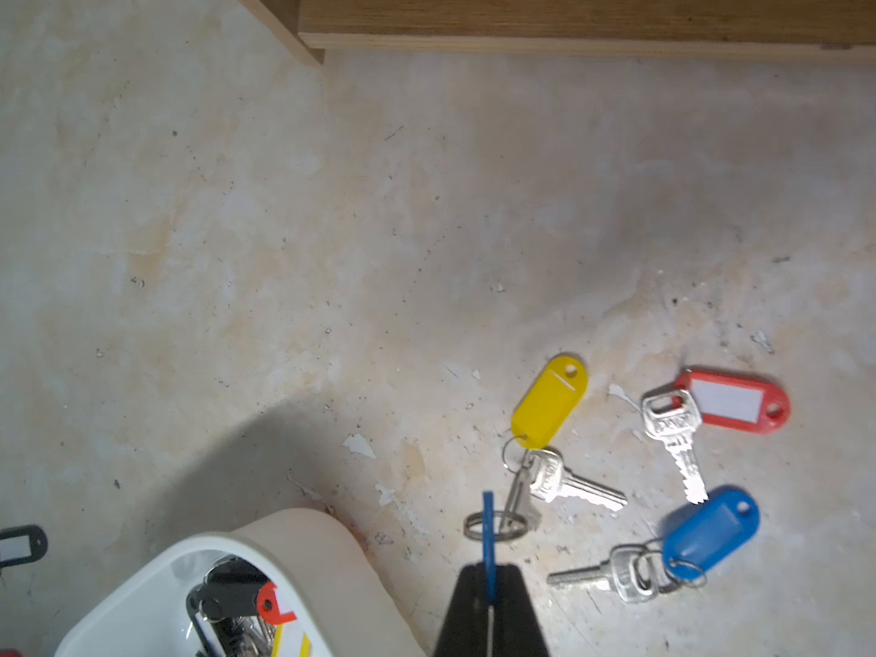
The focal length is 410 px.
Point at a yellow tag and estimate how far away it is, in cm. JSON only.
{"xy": [551, 401], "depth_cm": 20.2}
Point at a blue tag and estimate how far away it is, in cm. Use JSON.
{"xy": [725, 522], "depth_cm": 18.6}
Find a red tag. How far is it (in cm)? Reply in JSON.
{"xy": [745, 403], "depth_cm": 18.4}
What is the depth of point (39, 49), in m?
0.268
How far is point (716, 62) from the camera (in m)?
0.184
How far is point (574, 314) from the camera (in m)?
0.201
